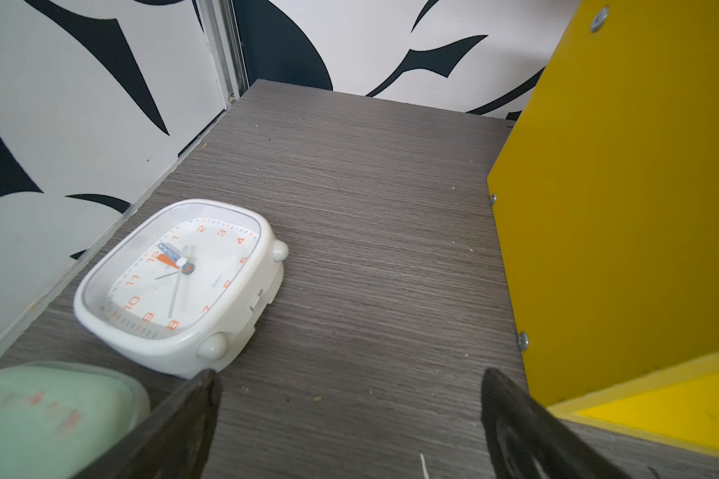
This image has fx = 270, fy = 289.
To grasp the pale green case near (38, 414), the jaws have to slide left.
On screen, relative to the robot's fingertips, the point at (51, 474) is lower.
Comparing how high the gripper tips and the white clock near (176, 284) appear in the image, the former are lower.
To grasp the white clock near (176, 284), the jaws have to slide left.
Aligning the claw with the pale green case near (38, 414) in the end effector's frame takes 0.12 metres left and 0.02 metres down.
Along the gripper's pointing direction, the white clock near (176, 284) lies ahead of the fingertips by 0.06 metres.
